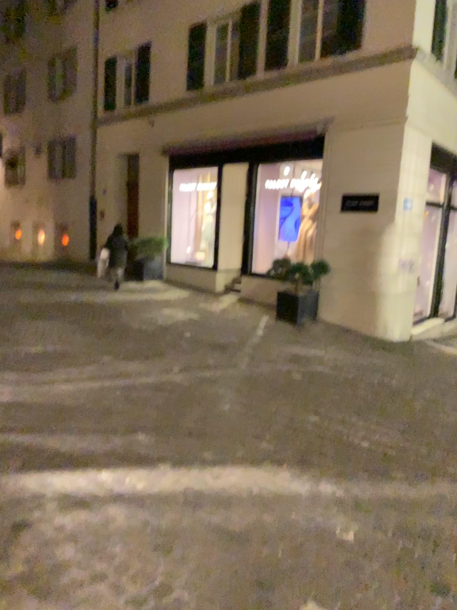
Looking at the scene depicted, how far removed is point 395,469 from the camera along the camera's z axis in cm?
350

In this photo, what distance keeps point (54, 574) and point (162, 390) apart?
8.82ft

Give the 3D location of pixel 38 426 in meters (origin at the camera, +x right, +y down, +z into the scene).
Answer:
(-1.31, 0.89, 3.51)

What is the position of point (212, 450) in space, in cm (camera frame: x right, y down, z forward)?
(-11, 103, 344)

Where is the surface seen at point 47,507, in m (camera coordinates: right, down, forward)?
(-0.88, 1.02, 2.47)

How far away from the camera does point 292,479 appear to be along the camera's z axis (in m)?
3.12

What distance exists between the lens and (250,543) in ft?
7.63

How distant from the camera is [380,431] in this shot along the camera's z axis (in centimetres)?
436

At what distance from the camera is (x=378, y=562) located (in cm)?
231

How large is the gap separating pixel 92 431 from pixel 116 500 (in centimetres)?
99

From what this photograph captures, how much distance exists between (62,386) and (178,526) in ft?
7.91

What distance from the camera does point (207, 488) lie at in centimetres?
285

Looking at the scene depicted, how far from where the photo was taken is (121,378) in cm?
486

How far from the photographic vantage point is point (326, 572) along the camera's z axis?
86.2 inches

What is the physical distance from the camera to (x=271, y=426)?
4109mm

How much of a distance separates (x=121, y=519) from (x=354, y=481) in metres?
1.53
